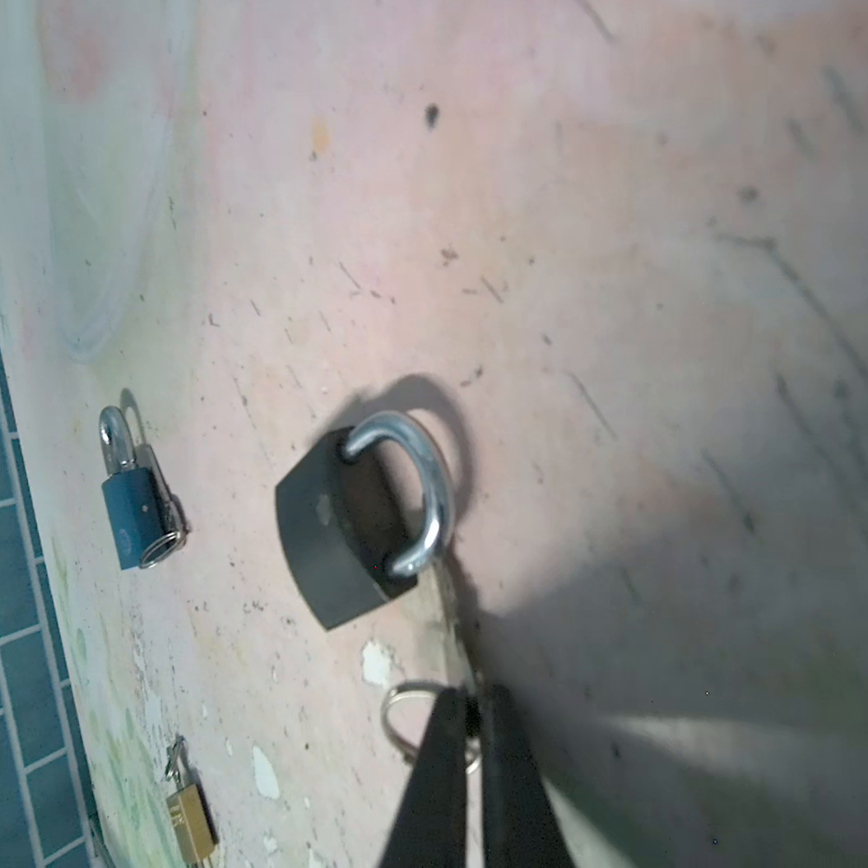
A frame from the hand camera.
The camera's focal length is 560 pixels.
- How far is it from the fingertips to the black padlock at (355, 557)?
- ~31mm.
- Tell me the distance from the viewpoint to the blue padlock at (147, 530).
- ~215mm.
- How far in front of the end effector tip, along its axis, is the brass padlock at (185, 804)?
- ~82mm.
- Looking at this frame, should the TCP go left to align with the blue padlock at (147, 530)? (Y/N)
- Y.
- need to line up on the brass padlock at (185, 804), how much each way
- Left 121mm, down 170mm.
